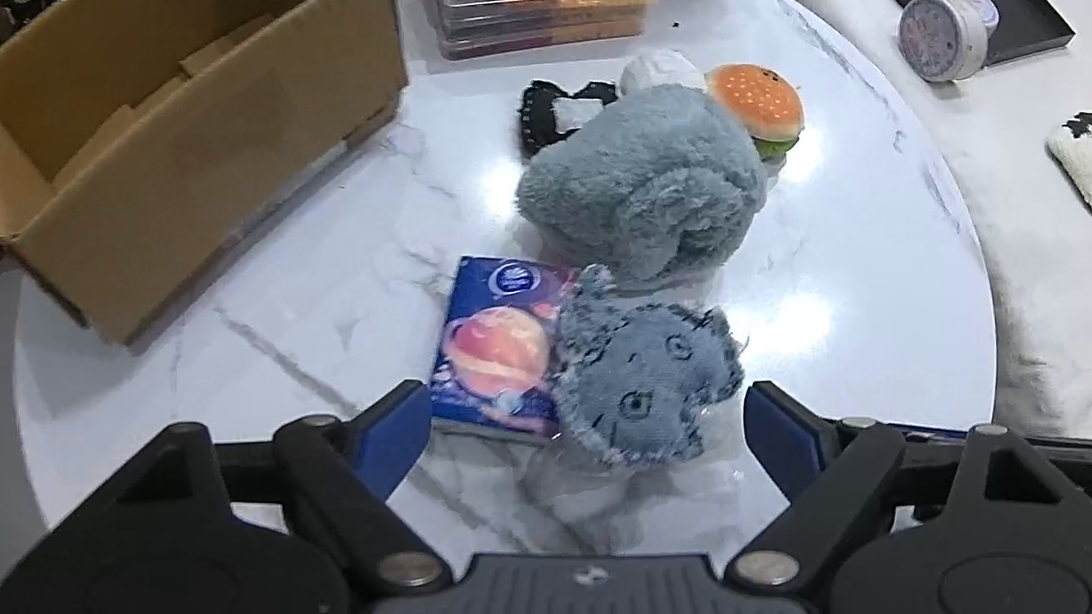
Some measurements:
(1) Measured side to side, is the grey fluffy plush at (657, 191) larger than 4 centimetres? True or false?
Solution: True.
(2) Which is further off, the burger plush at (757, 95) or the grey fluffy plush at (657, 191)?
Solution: burger plush
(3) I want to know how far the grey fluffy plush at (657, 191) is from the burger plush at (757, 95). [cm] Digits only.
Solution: 12.6
